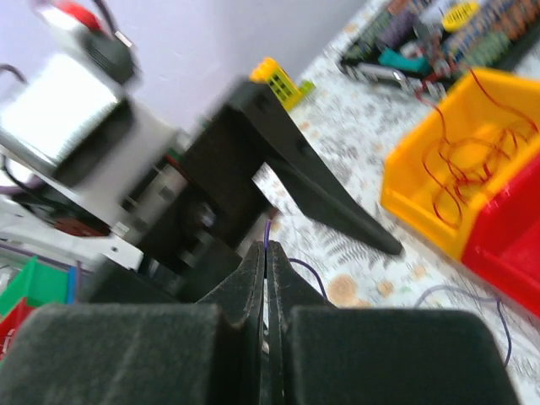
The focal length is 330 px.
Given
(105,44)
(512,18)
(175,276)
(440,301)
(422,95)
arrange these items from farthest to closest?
(422,95) > (512,18) > (440,301) > (175,276) > (105,44)

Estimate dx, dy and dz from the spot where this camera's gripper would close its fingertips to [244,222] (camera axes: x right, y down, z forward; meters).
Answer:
(-0.015, -0.009, 0.063)

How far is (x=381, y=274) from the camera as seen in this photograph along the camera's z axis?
39.9 cm

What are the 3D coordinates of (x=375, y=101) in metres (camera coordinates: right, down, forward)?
(0.178, -0.178, 0.562)

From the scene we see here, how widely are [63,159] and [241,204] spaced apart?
104 mm

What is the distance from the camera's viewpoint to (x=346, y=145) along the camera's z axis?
552 millimetres

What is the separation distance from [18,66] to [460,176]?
2.437 ft

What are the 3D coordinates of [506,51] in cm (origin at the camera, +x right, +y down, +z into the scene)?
(29.8, -19.6, 41.3)

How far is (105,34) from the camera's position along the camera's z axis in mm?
126

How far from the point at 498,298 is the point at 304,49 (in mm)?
675

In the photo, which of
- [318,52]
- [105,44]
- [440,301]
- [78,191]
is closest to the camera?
[105,44]

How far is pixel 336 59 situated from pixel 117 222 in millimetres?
670

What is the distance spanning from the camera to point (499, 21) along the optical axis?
428 millimetres

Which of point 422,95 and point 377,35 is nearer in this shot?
point 422,95

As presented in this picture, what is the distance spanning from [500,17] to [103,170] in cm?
52.7

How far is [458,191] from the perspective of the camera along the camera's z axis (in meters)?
0.38

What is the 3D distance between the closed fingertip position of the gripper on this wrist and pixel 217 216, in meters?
0.06

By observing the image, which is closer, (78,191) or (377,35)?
(78,191)

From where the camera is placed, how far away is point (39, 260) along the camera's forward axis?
0.70m

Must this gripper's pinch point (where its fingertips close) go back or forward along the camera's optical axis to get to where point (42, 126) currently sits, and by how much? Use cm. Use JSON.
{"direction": "back", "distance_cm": 4.0}

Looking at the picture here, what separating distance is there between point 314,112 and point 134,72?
558 mm

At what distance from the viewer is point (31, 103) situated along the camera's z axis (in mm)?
110

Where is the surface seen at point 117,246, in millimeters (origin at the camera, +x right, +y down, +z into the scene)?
(-214, 57, 462)

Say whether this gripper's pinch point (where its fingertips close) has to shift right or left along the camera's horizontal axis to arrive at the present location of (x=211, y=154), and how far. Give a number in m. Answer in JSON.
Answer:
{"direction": "left", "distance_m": 0.029}

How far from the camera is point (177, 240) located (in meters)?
0.18

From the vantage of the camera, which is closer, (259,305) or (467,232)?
(259,305)

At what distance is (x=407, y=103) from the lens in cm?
51.3
